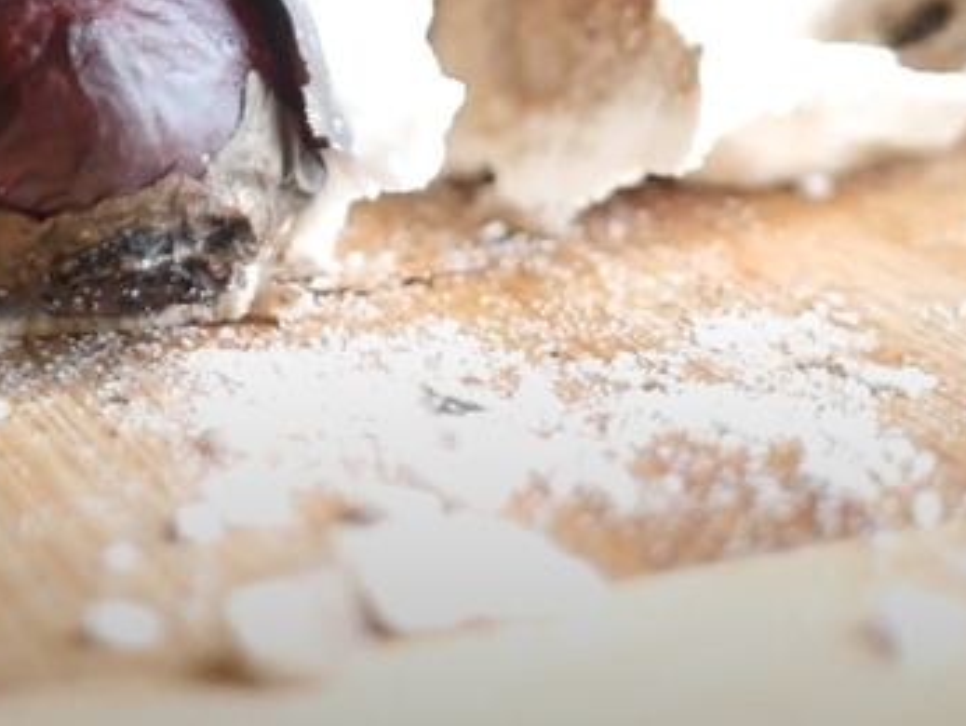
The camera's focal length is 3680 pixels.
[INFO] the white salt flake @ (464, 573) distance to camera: 25.2 inches
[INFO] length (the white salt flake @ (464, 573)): 1.8 inches
